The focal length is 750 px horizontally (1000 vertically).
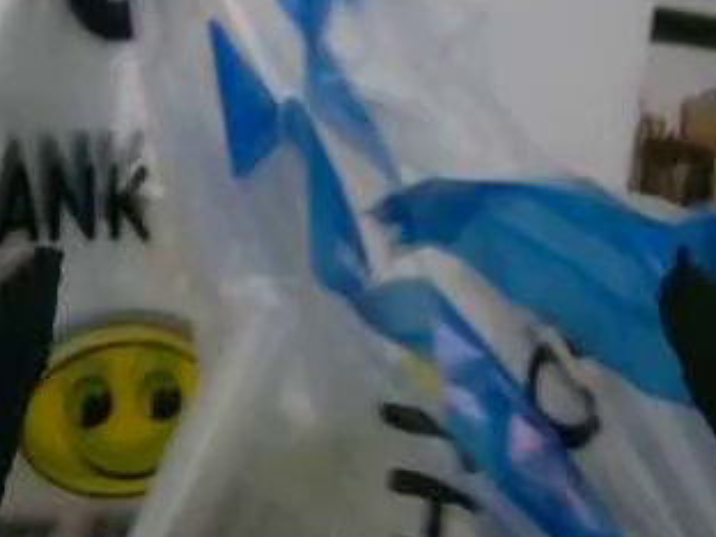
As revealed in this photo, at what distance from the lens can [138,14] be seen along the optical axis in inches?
13.54

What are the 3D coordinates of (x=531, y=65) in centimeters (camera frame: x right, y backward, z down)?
(12.7, -56.9, -11.3)

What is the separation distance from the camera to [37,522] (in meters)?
0.333

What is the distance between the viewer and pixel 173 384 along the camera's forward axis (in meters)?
0.359

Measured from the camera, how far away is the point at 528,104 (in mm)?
576

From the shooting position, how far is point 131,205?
1.148 feet

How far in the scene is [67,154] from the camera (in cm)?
33.5

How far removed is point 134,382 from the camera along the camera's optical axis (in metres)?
0.351

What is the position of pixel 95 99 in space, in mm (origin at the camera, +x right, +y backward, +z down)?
(-123, -341, -59)

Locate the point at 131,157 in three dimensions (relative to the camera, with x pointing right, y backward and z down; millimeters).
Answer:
(-108, -350, -40)

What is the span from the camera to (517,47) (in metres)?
0.556

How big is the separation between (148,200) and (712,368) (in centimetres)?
28.4

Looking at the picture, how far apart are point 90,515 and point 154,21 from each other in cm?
17.9

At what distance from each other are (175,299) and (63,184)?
0.219ft

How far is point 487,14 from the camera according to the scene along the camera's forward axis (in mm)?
530
